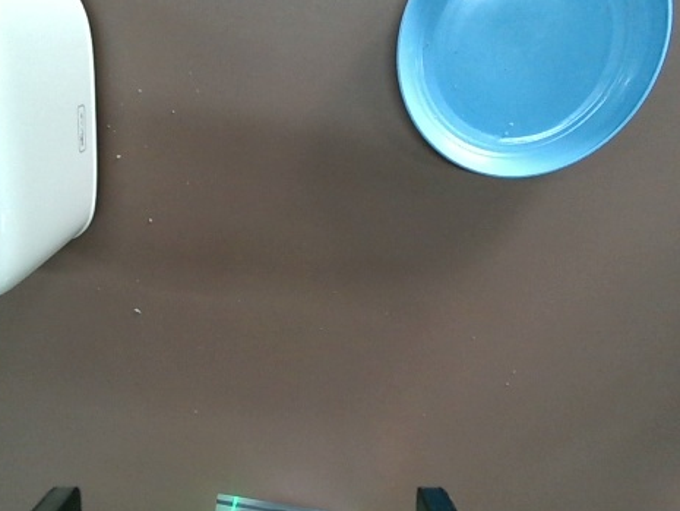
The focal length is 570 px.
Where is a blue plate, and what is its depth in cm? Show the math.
Location: (538, 44)
Edge pixels: (397, 52), (667, 52)
Apparent size = 667 - 397 = 270 px
Physical size ~ 19.8 cm
Depth = focal length * physical size / apparent size = 570 * 19.8 / 270 = 41.8 cm
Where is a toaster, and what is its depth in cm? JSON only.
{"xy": [19, 104], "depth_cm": 36.1}
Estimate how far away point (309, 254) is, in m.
0.540
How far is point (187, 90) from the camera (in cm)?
48.1
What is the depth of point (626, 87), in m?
0.437
